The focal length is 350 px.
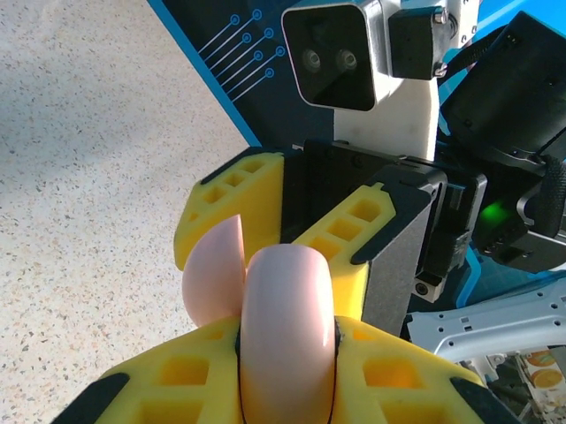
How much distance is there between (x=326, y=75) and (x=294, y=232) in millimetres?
77

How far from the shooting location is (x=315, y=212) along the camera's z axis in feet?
0.590

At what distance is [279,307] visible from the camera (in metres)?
0.068

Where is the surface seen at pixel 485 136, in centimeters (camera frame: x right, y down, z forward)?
(10.4, -3.9, 17.6)

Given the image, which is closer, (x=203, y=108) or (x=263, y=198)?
(x=263, y=198)

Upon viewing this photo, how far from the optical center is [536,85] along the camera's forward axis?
0.156m

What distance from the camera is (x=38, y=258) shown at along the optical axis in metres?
0.264

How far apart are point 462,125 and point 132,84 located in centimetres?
41.5

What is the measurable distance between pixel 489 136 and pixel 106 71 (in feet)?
1.396

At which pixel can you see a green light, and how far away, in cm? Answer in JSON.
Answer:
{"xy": [495, 213], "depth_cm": 21.5}

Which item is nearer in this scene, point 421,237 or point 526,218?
point 421,237

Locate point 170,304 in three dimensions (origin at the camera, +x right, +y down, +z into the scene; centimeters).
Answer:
(-11.3, 9.3, 34.5)

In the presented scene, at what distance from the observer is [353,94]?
0.141 meters

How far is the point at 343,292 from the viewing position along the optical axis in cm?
9.8

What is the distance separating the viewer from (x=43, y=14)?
378mm

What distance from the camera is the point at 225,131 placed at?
23.43 inches

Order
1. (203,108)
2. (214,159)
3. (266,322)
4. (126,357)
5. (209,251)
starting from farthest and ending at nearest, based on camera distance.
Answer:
(203,108) → (214,159) → (126,357) → (209,251) → (266,322)

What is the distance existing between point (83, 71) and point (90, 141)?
0.320 ft
